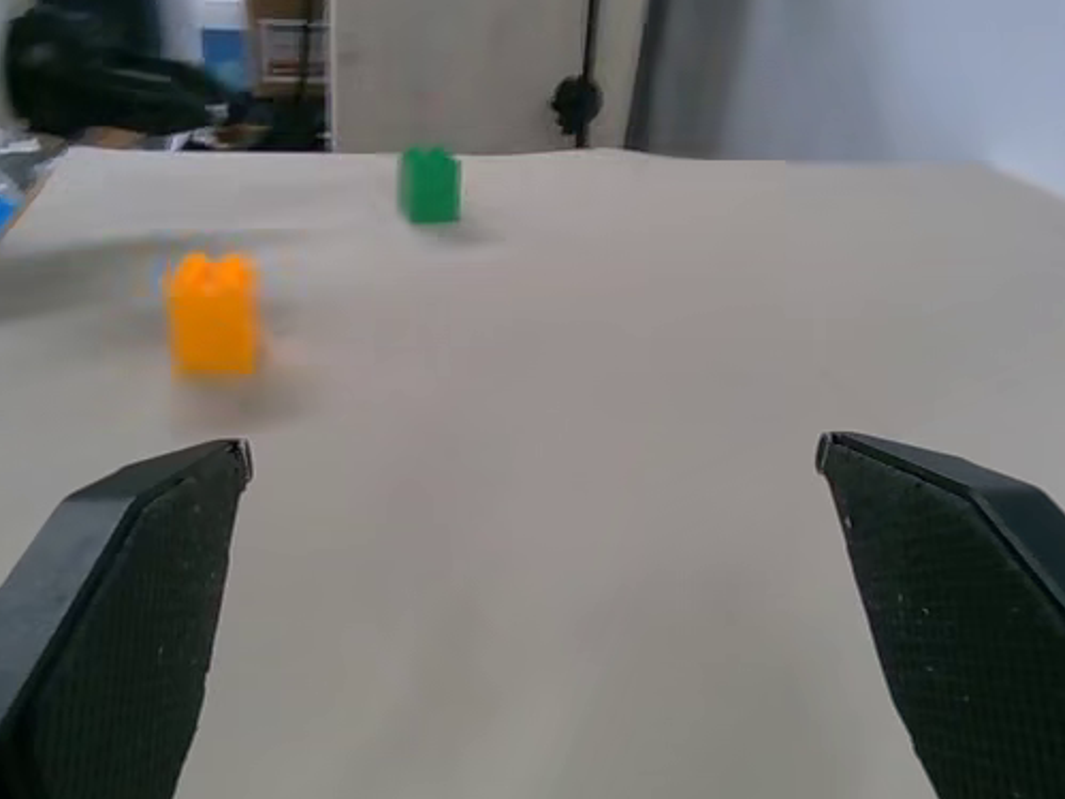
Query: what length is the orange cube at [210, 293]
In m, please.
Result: 0.048 m.
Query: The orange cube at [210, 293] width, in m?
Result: 0.033 m, roughly.
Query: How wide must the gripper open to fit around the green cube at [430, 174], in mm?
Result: I'd put it at 37 mm.
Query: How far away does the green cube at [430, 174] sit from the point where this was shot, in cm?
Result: Somewhere near 52.1 cm.
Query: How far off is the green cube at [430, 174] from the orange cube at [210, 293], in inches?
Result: Roughly 9.0 in in a straight line.
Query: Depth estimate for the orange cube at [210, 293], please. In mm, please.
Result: The orange cube at [210, 293] sits about 326 mm away.
